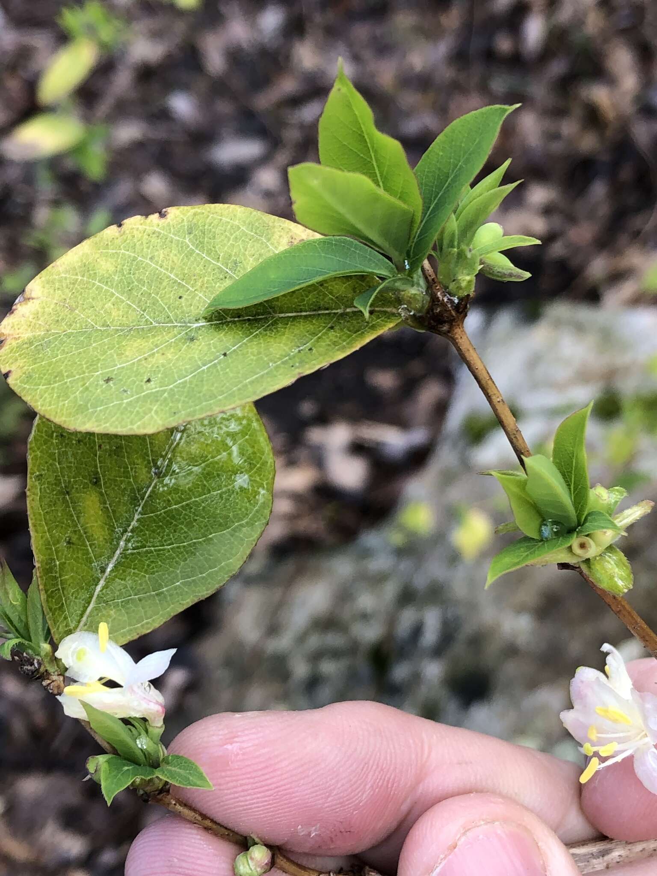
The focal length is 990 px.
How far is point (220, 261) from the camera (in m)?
0.120
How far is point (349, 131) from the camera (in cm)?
10.5
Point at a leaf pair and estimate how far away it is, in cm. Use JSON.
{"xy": [554, 504], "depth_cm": 11.1}
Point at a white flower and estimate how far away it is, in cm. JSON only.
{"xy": [116, 668], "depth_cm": 12.2}
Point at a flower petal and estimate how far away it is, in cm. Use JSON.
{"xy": [94, 659], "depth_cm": 12.1}
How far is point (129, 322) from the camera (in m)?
0.116
